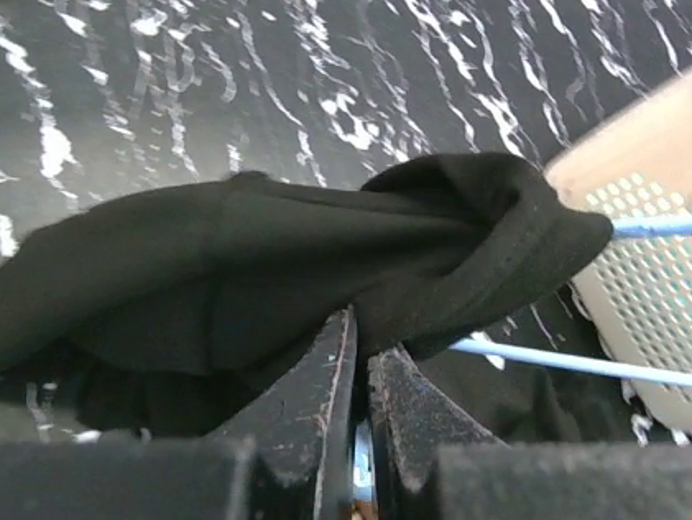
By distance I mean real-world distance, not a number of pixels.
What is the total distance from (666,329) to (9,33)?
0.439 meters

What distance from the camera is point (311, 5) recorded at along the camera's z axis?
1.477 feet

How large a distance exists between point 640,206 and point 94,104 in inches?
13.20

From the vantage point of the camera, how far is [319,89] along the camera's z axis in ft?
1.429

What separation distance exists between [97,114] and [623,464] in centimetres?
38.2

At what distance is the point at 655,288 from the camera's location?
16.19 inches

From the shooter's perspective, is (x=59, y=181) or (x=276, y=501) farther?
(x=59, y=181)

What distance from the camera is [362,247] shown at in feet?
0.554

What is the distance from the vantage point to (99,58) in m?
0.377

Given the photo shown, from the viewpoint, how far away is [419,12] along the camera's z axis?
0.491 metres

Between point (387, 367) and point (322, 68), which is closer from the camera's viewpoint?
point (387, 367)

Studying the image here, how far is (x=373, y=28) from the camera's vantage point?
1.536 ft

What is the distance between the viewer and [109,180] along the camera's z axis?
36.2 centimetres

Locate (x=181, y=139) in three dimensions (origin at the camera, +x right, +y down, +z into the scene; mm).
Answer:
(-98, -72, 386)

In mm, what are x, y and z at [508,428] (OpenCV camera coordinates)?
(95, 98, 374)

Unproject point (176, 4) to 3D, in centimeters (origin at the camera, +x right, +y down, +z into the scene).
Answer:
(-10.7, -16.2, 40.7)

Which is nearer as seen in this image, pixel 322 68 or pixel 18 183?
pixel 18 183

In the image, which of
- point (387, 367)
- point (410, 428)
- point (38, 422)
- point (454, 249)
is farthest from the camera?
point (38, 422)

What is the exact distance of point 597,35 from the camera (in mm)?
575

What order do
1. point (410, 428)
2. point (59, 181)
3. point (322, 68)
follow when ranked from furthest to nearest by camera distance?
point (322, 68)
point (59, 181)
point (410, 428)

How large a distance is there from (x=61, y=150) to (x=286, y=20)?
0.176 m

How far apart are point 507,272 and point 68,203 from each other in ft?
0.917

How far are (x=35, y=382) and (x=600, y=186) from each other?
1.171 feet
